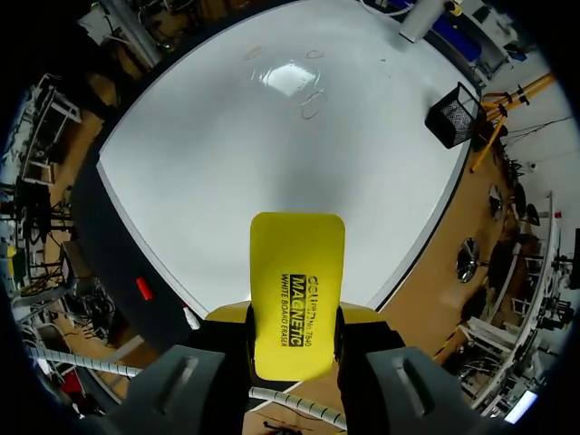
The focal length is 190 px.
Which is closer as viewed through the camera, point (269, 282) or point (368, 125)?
point (269, 282)

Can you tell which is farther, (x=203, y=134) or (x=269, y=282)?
(x=203, y=134)

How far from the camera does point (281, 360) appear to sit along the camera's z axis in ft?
0.279

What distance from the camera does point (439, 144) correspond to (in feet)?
0.835

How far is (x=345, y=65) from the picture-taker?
252 millimetres

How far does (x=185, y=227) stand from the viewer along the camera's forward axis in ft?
0.769

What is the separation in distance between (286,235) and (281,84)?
27.3 cm

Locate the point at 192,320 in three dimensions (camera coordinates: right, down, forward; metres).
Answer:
(-0.151, 0.146, 0.226)

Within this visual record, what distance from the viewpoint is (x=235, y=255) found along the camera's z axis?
0.236 metres

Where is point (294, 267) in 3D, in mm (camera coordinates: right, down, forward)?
(0, 22, 89)

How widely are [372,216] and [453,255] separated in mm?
197

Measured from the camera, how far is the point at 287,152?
243mm

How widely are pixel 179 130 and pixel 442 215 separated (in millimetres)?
456

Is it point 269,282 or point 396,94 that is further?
point 396,94

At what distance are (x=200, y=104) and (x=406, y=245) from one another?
389 mm

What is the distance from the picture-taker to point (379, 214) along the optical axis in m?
0.245

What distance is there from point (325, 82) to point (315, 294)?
310 millimetres

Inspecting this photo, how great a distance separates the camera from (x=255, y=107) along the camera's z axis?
0.244m

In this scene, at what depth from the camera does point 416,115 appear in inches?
10.00

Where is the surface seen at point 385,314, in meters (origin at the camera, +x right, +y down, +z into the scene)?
(0.143, 0.147, 0.252)

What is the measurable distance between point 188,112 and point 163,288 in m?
0.284
